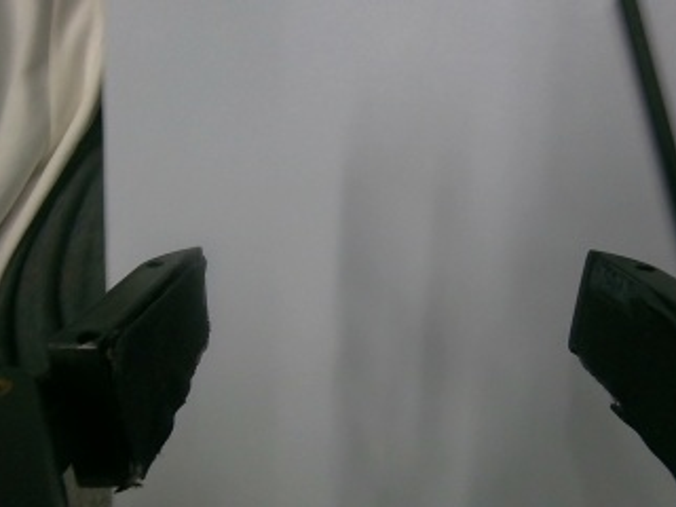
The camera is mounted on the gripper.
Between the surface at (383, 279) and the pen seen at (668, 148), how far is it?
10.2 centimetres
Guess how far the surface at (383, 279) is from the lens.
Estimated at 16.1 centimetres.
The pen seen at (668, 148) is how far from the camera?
Looks like 14.6 centimetres.
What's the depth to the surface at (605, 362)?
The camera is 8.4 centimetres from the surface at (605, 362).
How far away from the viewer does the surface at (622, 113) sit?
That's 14.7 centimetres.
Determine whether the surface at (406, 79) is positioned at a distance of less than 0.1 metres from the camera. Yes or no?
No
